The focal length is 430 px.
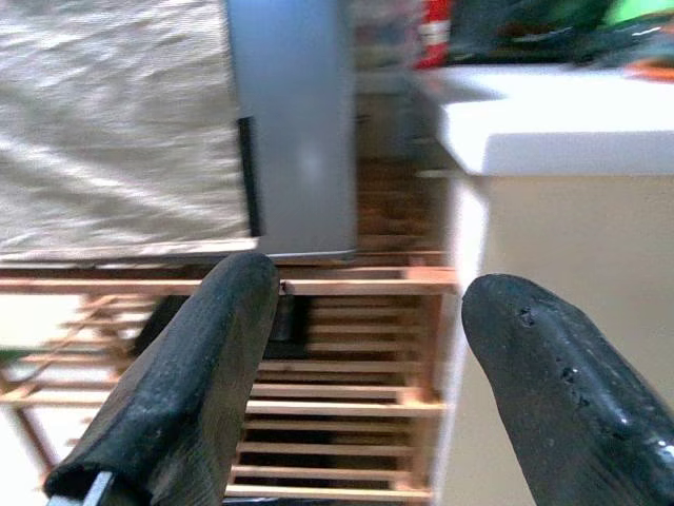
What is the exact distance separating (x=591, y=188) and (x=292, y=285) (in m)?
0.265

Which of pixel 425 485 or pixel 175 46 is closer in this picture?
pixel 175 46

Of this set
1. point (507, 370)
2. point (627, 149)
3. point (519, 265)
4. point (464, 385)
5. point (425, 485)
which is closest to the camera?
point (507, 370)

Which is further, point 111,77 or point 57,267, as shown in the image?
point 57,267

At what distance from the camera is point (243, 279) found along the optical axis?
83mm

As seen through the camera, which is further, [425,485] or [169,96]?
[425,485]

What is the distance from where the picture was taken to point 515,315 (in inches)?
3.06

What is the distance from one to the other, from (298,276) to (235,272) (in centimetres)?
33.6

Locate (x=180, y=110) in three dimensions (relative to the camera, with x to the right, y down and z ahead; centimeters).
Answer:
(-13.1, -11.4, 35.2)

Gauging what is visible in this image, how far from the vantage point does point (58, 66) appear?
1.115 feet

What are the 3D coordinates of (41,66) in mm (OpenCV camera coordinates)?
(-238, -145, 341)

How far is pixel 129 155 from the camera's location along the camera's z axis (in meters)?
0.371

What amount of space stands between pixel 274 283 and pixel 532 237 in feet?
0.976

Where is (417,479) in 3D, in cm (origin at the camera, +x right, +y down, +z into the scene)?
(11.3, 33.1, 60.6)

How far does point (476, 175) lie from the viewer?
34.1 cm

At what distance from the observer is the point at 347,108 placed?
376 mm

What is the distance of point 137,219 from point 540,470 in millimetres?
399

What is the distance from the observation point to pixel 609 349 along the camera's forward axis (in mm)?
66

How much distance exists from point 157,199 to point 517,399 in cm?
37.4

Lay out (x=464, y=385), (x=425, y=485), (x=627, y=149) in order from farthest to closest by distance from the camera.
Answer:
(x=425, y=485) → (x=464, y=385) → (x=627, y=149)

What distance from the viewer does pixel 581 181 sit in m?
0.319

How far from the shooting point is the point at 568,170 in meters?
0.311

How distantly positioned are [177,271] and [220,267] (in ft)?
1.229
